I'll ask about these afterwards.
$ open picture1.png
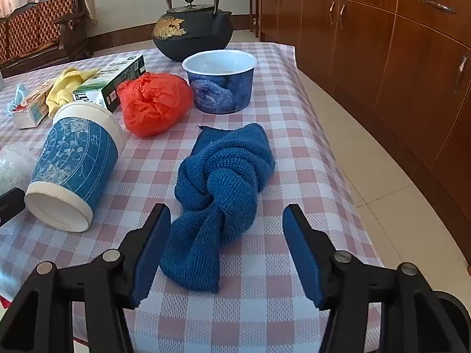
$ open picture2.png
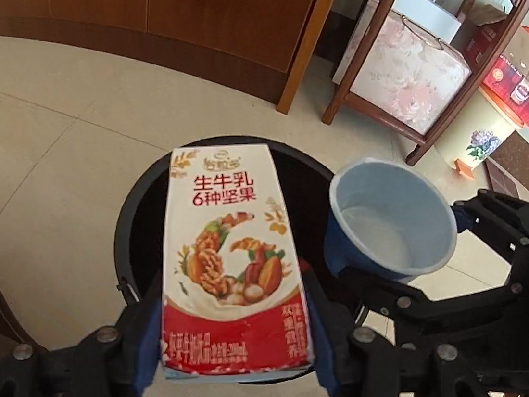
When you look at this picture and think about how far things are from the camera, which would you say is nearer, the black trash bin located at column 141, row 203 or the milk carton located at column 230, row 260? the milk carton
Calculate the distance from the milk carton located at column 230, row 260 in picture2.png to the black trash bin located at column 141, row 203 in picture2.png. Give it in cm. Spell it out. seventeen centimetres
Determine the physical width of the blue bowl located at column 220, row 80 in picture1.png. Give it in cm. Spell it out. seven centimetres
